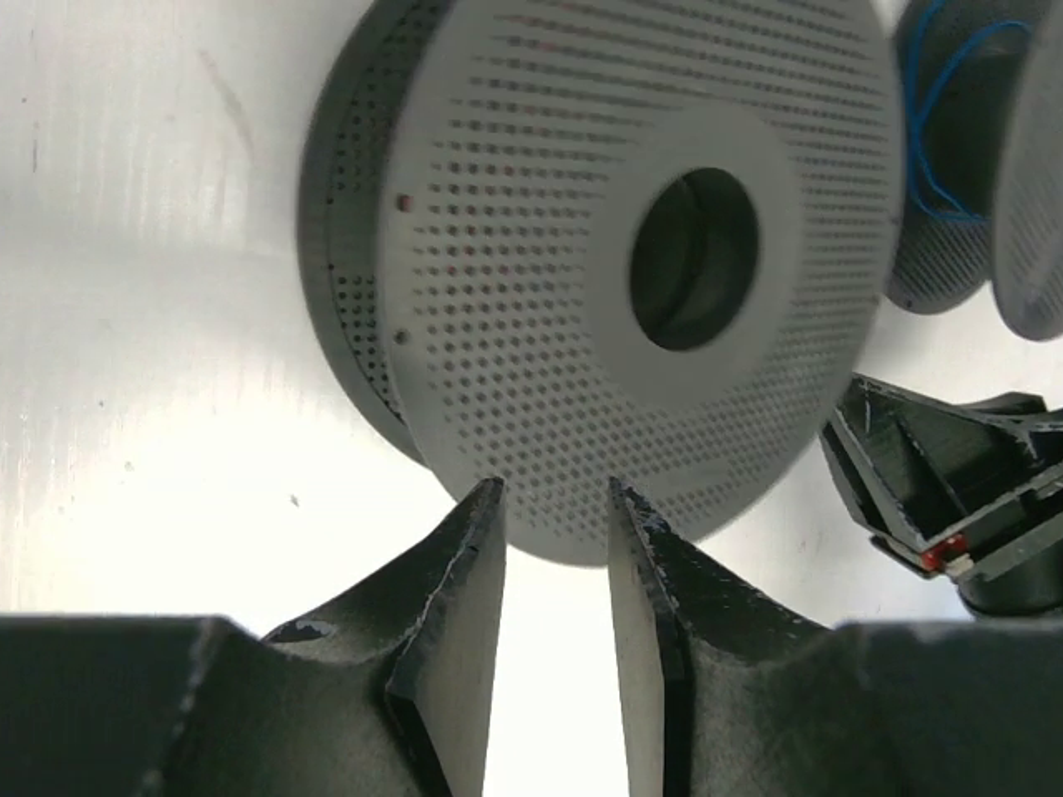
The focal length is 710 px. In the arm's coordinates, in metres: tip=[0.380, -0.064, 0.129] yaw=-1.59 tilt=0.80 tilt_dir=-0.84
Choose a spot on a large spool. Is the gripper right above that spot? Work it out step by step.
Large spool: at (1050, 125)
Spot straight below the gripper: (437, 424)
Offset right in the picture ~ 0.297 m
Offset up in the picture ~ 0.080 m
Picture right, in the arm's axes = (cos(yaw), sin(yaw)) = (cos(-1.59), sin(-1.59)) = (-0.019, -1.000)
Picture up, in the arm's axes = (-sin(yaw), cos(yaw)) = (1.000, -0.019)
Move = offset right * picture right + offset up * picture up = 0.297 * (-0.019, -1.000) + 0.080 * (1.000, -0.019) = (0.074, -0.299) m
Goal = tip + move = (0.380, -0.064) + (0.074, -0.299) = (0.454, -0.363) m
Distance to move = sqrt(0.074**2 + (-0.299)**2) = 0.308 m
Lined up (within 0.02 m)? 0.308 >= 0.02, so no
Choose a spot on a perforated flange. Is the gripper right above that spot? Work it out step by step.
Perforated flange: at (597, 107)
Spot straight below the gripper: (437, 424)
Offset right in the picture ~ 0.049 m
Offset up in the picture ~ 0.079 m
Picture right, in the arm's axes = (cos(yaw), sin(yaw)) = (cos(-1.59), sin(-1.59)) = (-0.019, -1.000)
Picture up, in the arm's axes = (-sin(yaw), cos(yaw)) = (1.000, -0.019)
Move = offset right * picture right + offset up * picture up = 0.049 * (-0.019, -1.000) + 0.079 * (1.000, -0.019) = (0.078, -0.051) m
Goal = tip + move = (0.380, -0.064) + (0.078, -0.051) = (0.458, -0.115) m
Distance to move = sqrt(0.078**2 + (-0.051)**2) = 0.093 m
Lined up (within 0.02 m)? 0.093 >= 0.02, so no
